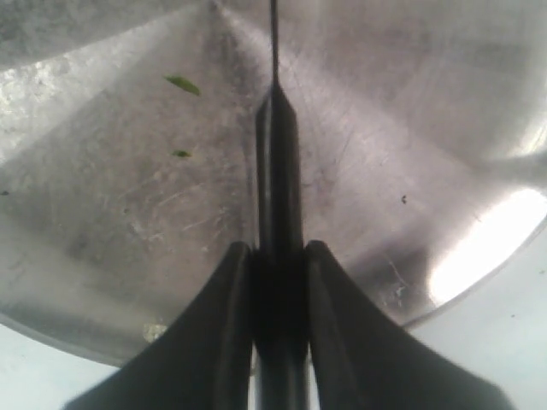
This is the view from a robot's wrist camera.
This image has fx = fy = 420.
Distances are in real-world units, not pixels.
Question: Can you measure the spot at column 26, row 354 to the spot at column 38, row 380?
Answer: Best guess: 1.4 centimeters.

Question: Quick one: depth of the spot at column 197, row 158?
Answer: Around 14.4 centimeters.

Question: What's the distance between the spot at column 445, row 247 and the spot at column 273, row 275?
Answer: Close to 7.8 centimeters.

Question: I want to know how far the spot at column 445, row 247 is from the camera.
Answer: Depth: 16.0 centimeters.

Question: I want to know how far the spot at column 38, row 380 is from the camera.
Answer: Approximately 17.7 centimeters.

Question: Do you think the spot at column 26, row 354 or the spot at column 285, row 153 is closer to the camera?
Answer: The spot at column 285, row 153 is in front.

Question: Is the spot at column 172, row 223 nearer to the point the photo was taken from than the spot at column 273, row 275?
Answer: No.

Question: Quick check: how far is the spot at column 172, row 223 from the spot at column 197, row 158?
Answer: It's about 2.5 centimeters.

